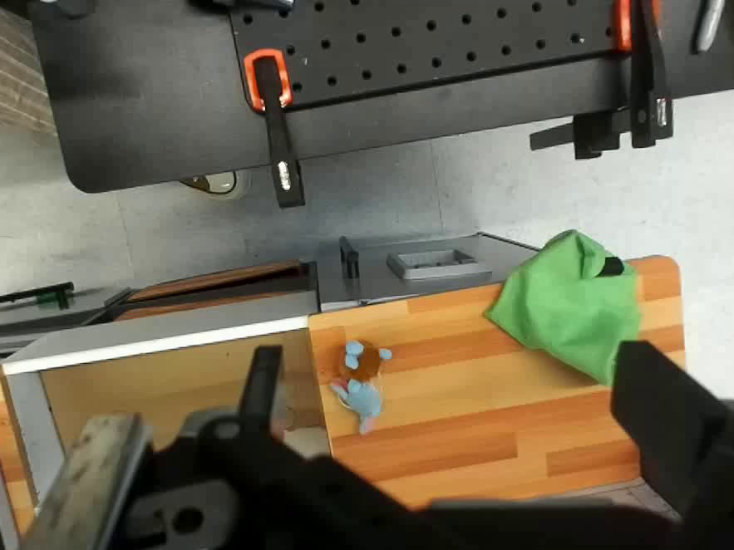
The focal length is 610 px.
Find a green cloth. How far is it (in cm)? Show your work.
Pixel: (564, 308)
Endpoints: (516, 270), (637, 335)
Size in pixels = sqrt((637 - 516)^2 + (335 - 270)^2) = 137 px
Actual size: about 13.1 cm
Depth = focal length * actual size / size in pixels = 610 * 13.1 / 137 = 58.3 cm
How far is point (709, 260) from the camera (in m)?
1.246
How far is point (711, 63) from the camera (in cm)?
48.4
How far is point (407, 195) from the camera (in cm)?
122.1
